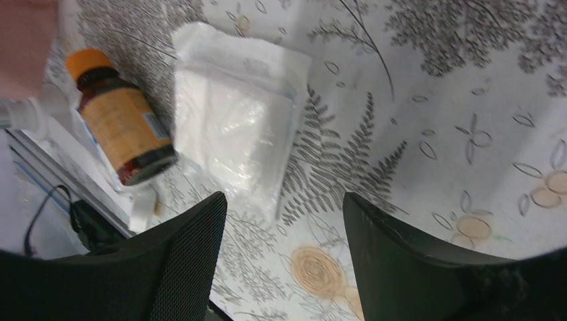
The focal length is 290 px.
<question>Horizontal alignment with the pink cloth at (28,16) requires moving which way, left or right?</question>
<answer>left</answer>
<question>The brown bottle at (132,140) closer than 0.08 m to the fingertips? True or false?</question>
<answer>False</answer>
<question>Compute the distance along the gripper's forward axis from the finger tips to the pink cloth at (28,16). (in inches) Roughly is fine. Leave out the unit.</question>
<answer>6</answer>
